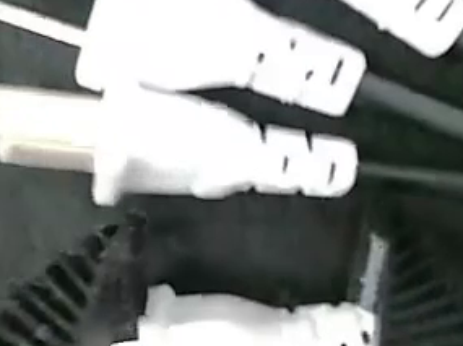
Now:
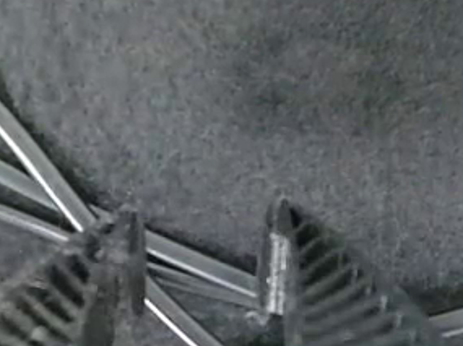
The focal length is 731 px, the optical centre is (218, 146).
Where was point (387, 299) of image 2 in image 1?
on the gripper
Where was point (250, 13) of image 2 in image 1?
out of view
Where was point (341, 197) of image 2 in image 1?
out of view
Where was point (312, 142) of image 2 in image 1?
out of view
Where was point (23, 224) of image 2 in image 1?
out of view
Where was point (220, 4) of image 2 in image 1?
out of view
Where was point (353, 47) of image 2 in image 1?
out of view
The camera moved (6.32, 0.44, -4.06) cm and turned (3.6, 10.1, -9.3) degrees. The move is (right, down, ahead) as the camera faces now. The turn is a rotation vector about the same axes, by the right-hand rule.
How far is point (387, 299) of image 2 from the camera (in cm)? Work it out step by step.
In image 1: it moves with the camera, so can't triangulate
Depth by eye ≈ 10.6 cm
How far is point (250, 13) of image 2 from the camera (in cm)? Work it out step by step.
In image 1: out of view, so can't triangulate
Depth by eye ≈ 14.0 cm
